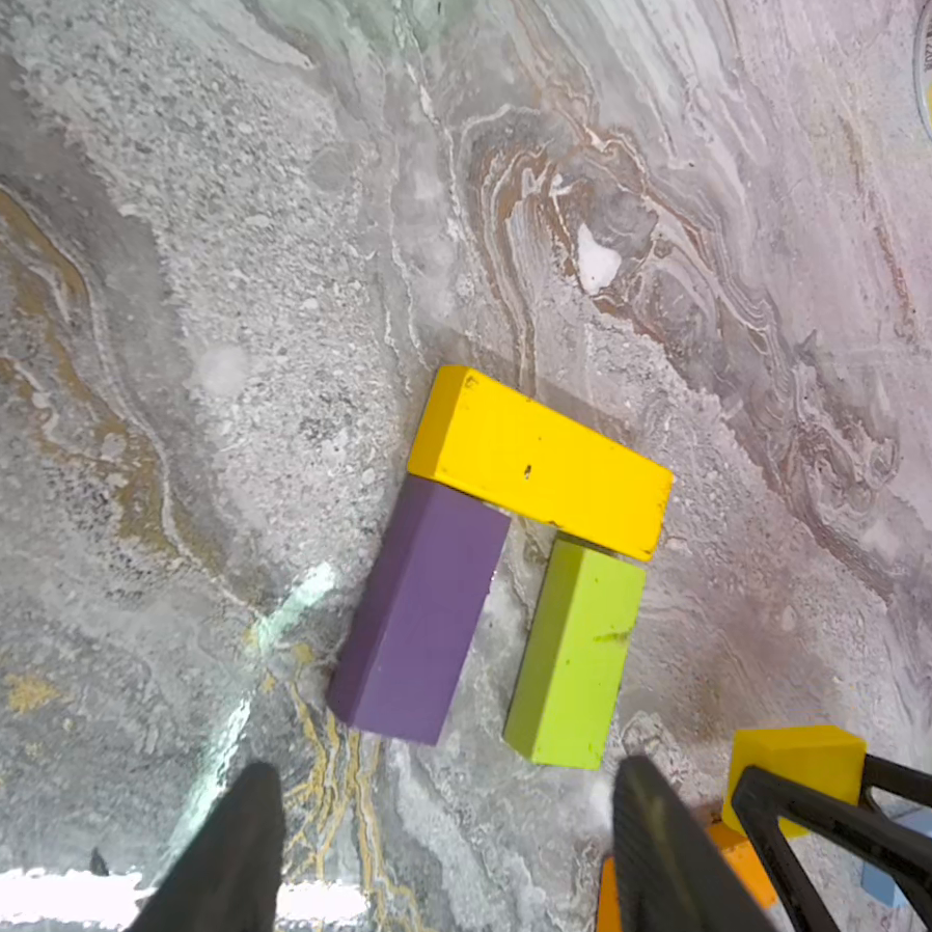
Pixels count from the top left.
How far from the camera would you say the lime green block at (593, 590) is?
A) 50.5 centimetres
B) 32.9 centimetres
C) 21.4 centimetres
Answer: C
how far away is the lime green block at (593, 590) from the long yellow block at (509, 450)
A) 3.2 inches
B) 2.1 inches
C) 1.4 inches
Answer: B
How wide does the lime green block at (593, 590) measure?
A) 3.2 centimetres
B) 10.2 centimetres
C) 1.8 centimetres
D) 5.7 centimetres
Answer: A
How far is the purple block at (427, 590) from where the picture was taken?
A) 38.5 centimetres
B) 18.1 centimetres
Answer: B
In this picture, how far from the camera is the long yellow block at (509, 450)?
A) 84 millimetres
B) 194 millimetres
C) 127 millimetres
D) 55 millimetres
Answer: B
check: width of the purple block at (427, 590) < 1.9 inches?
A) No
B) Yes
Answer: B
